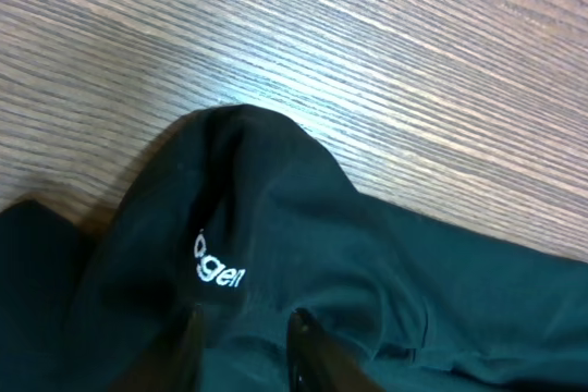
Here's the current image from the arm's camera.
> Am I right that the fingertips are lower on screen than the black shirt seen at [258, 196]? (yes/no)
yes
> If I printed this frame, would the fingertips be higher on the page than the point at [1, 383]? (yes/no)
yes
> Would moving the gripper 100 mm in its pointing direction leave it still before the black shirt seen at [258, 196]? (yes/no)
no
